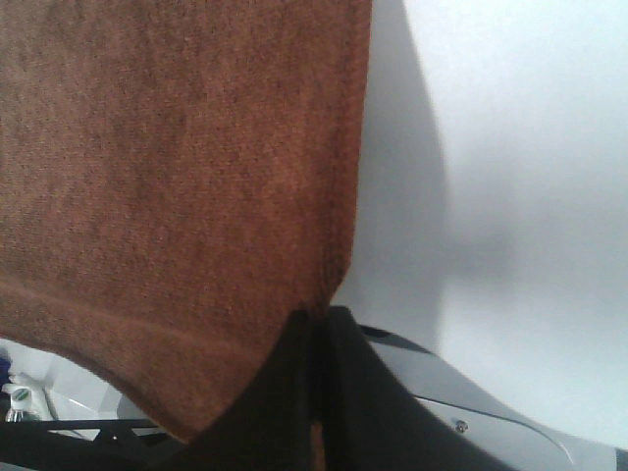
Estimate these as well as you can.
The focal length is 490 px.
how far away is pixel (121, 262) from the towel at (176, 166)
approximately 4.9 centimeters
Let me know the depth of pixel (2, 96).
approximately 22.3 centimeters
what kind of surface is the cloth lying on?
the cloth is on a smooth white surface.
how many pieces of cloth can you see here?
there is one piece of cloth.
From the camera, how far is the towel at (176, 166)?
approximately 17.5 centimeters
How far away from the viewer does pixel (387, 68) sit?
approximately 14.0 centimeters
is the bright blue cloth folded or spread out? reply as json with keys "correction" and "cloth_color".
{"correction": "the cloth isn't bright blue, it's a reddish brown", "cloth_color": "reddish brown"}
